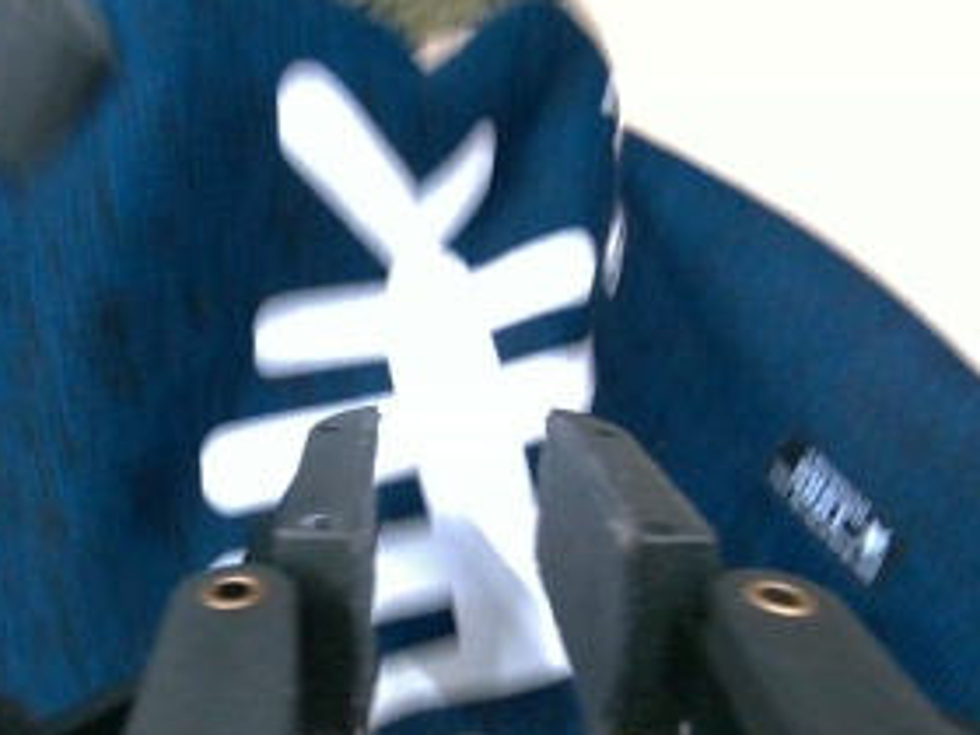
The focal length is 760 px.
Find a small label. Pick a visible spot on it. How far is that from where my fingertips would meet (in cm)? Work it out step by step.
Where the fingertips would meet: at (444, 457), depth ≈ 11.2 cm
Small label: at (834, 502), depth ≈ 19.7 cm
Ahead = object depth − fingertip depth = 19.7 − 11.2 = 8.5 cm
Right of the fingertips ≈ 10.8 cm
Down from the fingertips ≈ 1.7 cm
Straight-line distance = √(ahead² + right² + down²) = √(8.5² + 10.8² + 1.7²) = 13.8 cm
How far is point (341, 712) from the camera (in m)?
0.081
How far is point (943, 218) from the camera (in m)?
0.271
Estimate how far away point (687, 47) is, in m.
0.331
